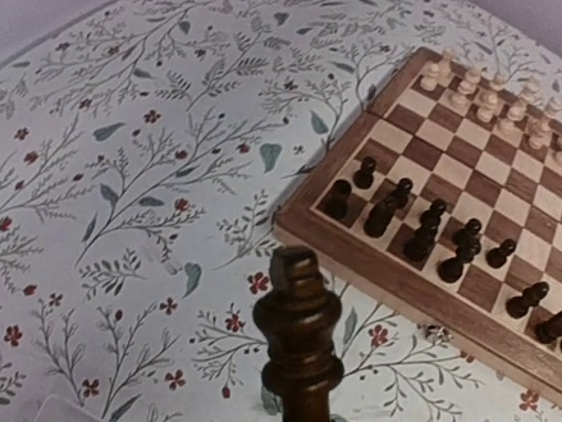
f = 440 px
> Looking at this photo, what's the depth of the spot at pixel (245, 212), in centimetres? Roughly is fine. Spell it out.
thirty-five centimetres
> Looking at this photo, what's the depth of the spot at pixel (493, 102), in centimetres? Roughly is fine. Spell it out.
thirty-seven centimetres
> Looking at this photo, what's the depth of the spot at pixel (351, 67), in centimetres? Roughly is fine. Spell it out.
forty-six centimetres
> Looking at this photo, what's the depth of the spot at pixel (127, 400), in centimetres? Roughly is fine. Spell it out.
twenty-seven centimetres
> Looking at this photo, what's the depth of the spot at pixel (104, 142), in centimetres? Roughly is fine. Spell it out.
thirty-nine centimetres
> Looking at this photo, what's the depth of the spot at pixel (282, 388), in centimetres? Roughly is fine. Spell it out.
eight centimetres
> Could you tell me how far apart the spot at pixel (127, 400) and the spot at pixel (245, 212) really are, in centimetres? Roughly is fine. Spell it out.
seventeen centimetres
